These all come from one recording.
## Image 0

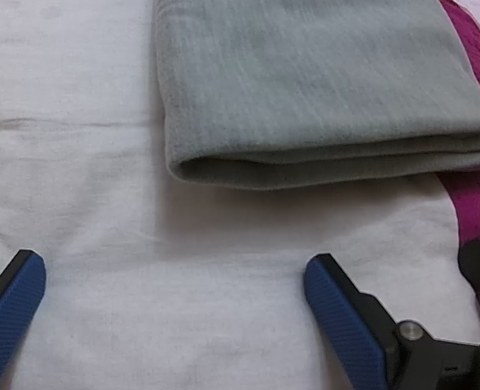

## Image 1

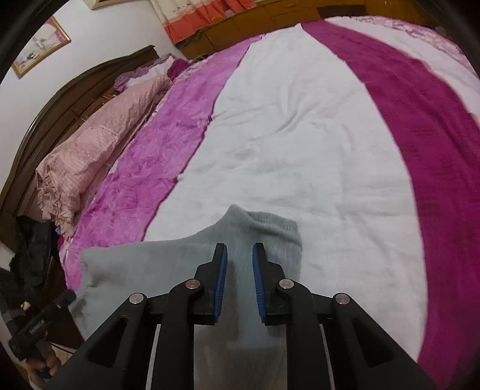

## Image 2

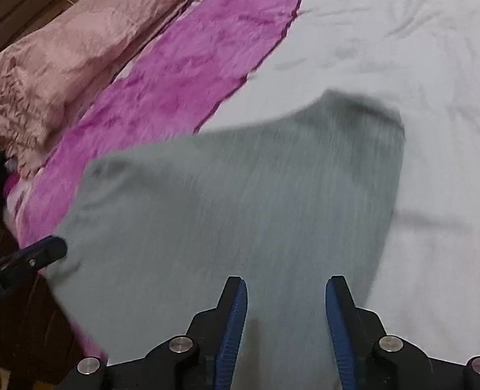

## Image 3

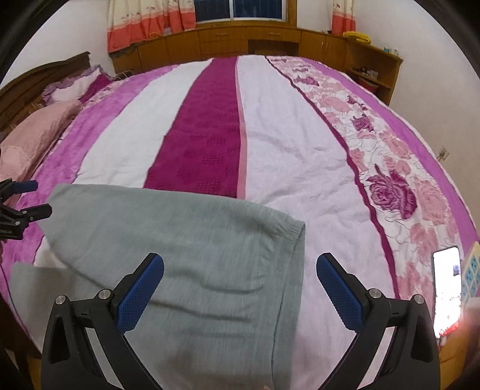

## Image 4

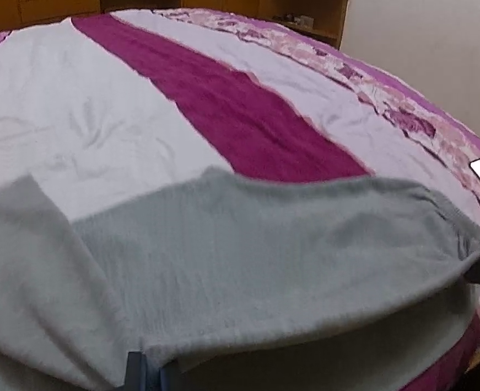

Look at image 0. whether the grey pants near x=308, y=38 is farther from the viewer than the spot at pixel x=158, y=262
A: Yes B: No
A

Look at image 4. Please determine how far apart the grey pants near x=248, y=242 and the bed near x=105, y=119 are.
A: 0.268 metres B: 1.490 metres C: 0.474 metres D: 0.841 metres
A

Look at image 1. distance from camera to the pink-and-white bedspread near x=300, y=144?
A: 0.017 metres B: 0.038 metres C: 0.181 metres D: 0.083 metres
C

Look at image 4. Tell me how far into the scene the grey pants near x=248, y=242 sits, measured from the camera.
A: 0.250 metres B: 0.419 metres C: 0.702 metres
A

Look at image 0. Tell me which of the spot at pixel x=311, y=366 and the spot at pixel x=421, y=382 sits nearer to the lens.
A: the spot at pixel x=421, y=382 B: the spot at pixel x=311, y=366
A

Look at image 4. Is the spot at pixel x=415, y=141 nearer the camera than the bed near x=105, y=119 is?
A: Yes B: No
B

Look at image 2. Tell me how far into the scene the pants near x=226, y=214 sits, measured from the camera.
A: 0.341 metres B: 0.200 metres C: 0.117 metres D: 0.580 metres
B

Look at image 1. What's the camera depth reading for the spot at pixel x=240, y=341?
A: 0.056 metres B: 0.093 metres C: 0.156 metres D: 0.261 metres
B

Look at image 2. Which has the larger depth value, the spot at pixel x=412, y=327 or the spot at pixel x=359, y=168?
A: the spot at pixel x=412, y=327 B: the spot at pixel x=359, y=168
B

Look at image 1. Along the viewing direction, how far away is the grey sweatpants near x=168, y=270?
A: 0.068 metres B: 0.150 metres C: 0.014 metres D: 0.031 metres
B

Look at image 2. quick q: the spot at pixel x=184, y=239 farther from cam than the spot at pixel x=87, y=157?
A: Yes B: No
B

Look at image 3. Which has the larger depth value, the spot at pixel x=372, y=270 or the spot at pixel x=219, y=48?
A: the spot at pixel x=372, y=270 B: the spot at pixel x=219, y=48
B

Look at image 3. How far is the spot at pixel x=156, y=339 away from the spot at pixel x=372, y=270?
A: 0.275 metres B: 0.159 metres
A

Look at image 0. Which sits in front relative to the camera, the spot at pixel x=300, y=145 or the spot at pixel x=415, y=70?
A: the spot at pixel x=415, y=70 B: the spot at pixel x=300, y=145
B

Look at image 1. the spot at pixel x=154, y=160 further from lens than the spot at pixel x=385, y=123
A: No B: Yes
B

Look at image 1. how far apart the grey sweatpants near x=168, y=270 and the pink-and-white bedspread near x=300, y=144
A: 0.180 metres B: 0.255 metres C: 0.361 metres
A

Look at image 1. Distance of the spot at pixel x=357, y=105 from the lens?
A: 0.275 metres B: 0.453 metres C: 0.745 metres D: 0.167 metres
D

